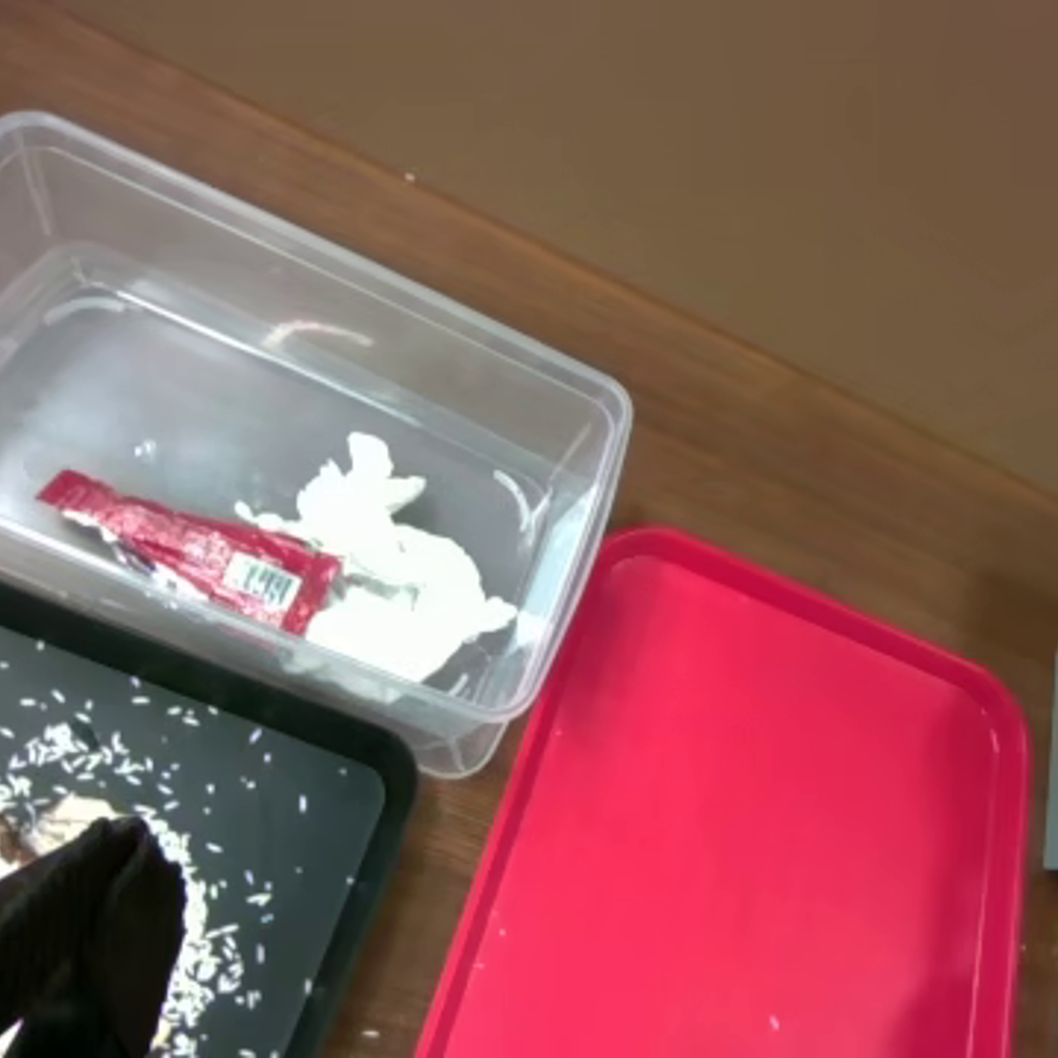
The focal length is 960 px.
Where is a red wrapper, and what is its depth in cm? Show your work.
Position in the image: (254, 568)
Edges: (50, 482), (322, 599)
Apparent size = √((322 - 50)² + (599 - 482)²) = 296 px
True size ≈ 13.6 cm
Depth = focal length × true size / apparent size = 960 × 13.6 / 296 = 44.1 cm
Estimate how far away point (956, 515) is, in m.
0.659
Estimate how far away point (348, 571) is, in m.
0.466
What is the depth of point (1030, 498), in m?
0.691
